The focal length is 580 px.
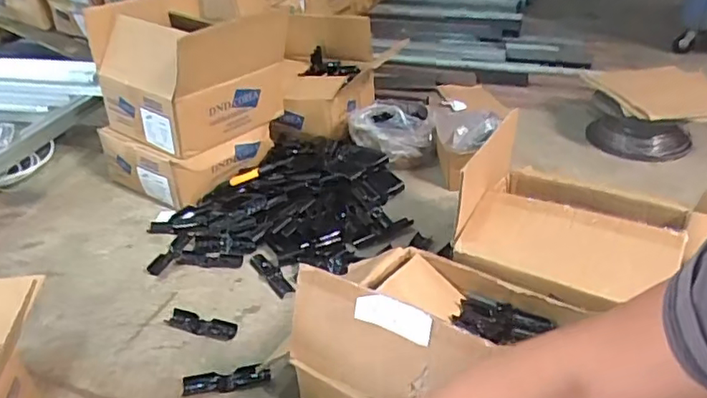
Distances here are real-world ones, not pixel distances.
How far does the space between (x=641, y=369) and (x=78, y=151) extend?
1.49 m

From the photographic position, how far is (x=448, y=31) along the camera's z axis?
2.12m

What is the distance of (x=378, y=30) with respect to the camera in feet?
6.59

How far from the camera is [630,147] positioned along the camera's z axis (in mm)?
1448

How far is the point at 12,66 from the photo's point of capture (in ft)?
4.80

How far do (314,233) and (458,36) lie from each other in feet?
4.05

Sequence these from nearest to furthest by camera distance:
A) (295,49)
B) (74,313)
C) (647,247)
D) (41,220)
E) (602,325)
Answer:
(602,325), (647,247), (74,313), (41,220), (295,49)

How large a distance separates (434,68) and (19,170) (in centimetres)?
122.0

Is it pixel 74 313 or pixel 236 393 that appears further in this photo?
pixel 74 313

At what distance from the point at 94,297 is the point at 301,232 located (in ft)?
1.28

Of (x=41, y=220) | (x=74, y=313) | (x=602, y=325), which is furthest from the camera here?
(x=41, y=220)

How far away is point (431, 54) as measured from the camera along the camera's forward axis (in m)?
1.91

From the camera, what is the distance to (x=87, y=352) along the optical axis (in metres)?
0.94

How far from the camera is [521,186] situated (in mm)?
1098

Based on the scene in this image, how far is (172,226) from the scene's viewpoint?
120.5 cm

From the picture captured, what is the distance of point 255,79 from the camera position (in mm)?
1251

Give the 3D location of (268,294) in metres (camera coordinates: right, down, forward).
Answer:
(-0.151, 0.169, 1.021)

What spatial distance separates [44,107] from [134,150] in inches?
17.28

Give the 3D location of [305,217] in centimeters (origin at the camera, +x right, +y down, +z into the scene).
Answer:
(-9.3, 3.7, 112.1)

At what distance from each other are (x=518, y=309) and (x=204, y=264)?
59.9 centimetres

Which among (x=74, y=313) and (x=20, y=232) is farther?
(x=20, y=232)

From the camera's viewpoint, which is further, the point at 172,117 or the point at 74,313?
the point at 172,117

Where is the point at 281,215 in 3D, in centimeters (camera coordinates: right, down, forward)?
(-14.2, 3.2, 113.2)
